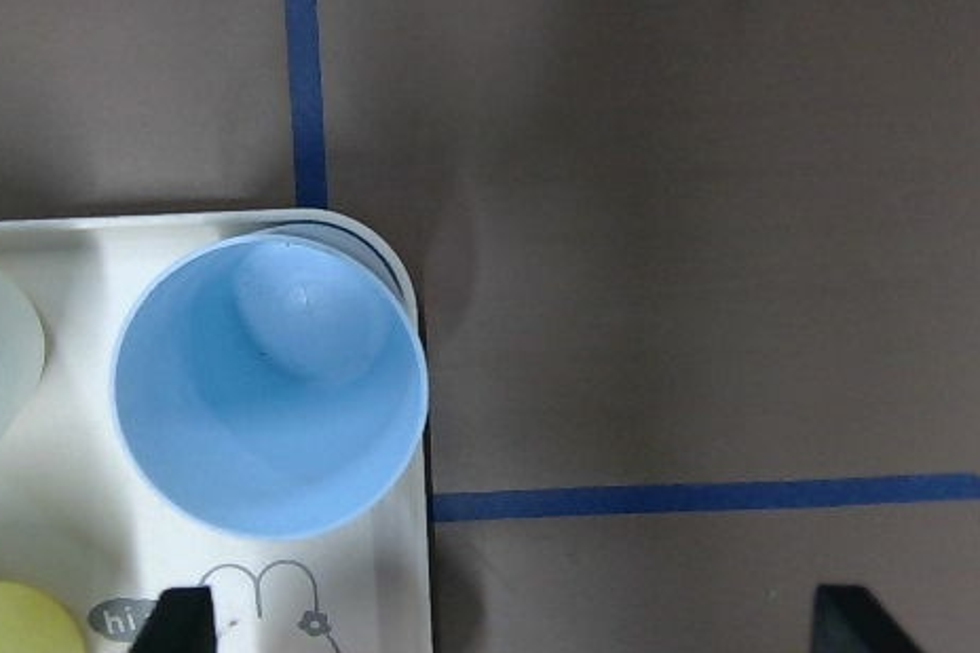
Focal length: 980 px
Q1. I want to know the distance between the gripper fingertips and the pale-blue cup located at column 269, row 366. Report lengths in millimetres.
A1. 174 millimeters

